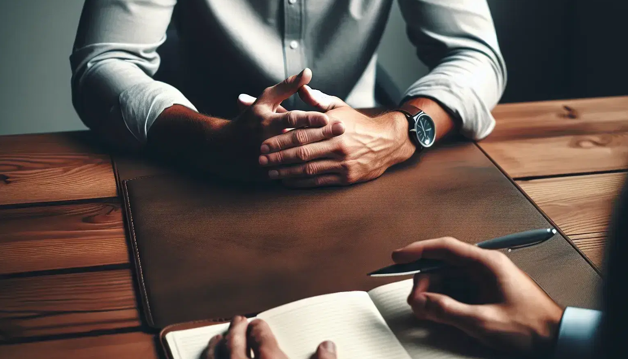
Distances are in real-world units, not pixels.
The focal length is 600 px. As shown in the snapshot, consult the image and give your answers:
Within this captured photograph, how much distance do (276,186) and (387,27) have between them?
163 centimetres

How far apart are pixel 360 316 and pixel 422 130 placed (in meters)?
0.49

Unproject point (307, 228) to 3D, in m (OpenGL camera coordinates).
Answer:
(-0.01, -0.06, -0.77)

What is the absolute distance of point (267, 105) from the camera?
948 mm

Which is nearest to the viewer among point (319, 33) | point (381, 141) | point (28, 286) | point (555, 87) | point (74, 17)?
point (28, 286)

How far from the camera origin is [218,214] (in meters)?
0.81

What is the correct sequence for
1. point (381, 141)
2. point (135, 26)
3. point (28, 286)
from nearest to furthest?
point (28, 286) → point (381, 141) → point (135, 26)

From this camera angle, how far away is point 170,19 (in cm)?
133

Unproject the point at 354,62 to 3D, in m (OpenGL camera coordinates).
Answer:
(0.10, 0.28, -1.44)

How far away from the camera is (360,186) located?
35.4 inches

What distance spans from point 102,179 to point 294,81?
13.0 inches

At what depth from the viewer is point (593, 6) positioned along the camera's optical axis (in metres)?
2.39

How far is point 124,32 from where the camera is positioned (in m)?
1.17

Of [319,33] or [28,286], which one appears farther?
[319,33]

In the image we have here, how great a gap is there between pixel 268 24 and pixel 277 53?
7cm

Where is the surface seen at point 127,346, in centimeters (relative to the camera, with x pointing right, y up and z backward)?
(-18, -16, -59)

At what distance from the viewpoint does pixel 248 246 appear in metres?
0.73

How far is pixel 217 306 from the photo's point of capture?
2.06ft

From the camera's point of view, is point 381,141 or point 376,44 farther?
point 376,44

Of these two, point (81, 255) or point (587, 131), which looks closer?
point (81, 255)

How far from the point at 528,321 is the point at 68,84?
6.86 ft

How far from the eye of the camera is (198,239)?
75cm

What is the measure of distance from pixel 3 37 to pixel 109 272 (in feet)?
5.78
